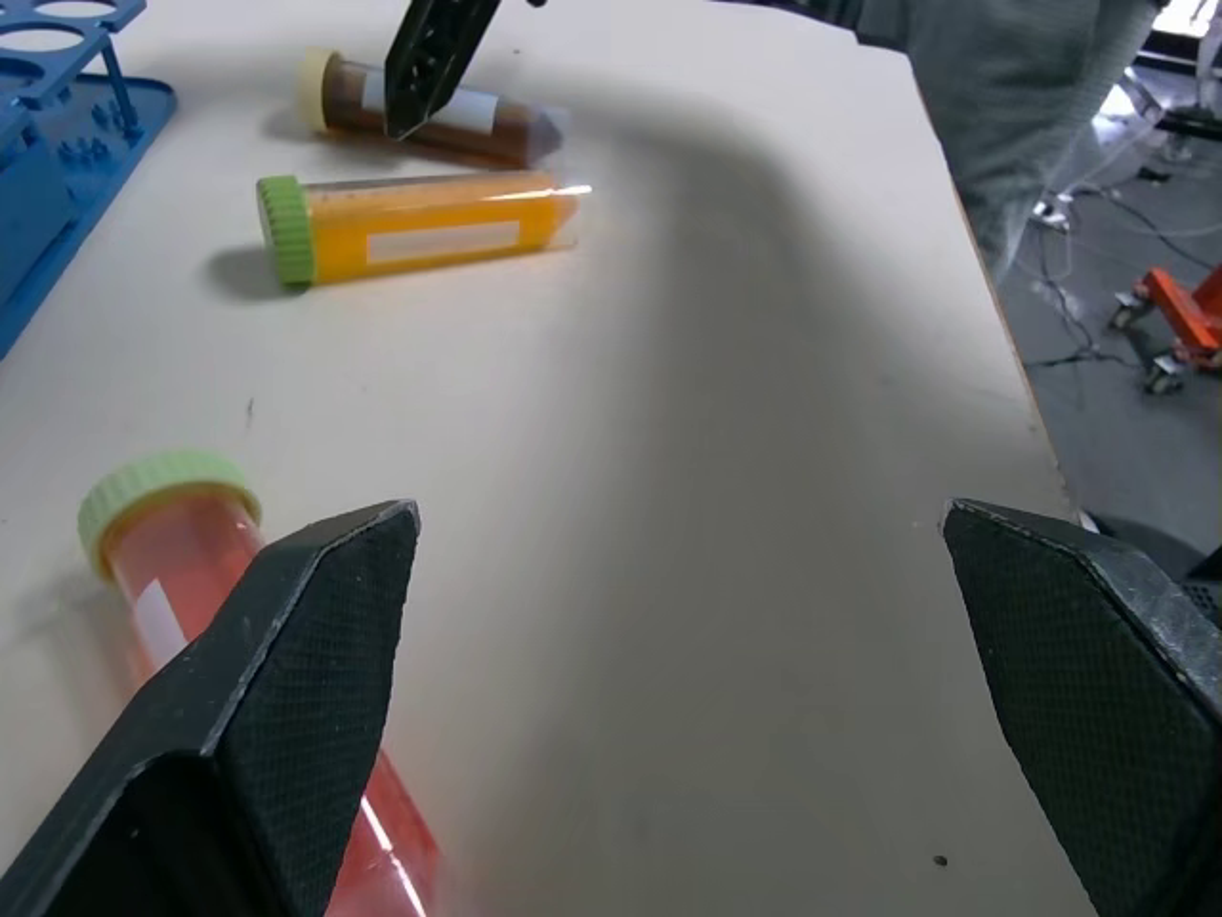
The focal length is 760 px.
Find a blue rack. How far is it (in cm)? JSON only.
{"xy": [79, 128], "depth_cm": 27.4}
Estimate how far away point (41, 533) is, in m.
0.172
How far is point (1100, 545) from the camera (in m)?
0.074
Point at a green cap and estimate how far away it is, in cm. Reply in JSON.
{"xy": [281, 195], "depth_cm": 23.3}
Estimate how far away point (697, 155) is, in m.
0.362
